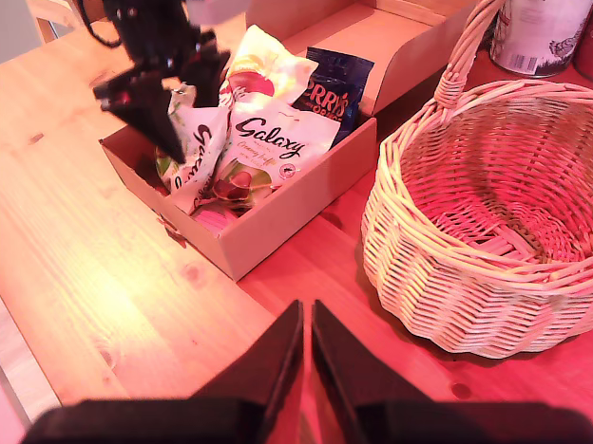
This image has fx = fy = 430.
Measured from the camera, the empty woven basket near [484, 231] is 0.394m away.
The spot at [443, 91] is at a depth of 0.322m.
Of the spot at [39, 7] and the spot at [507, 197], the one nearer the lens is the spot at [507, 197].
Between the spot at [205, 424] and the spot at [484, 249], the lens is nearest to the spot at [205, 424].
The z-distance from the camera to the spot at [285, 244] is 0.412m.
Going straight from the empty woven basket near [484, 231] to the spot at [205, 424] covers 0.387m.
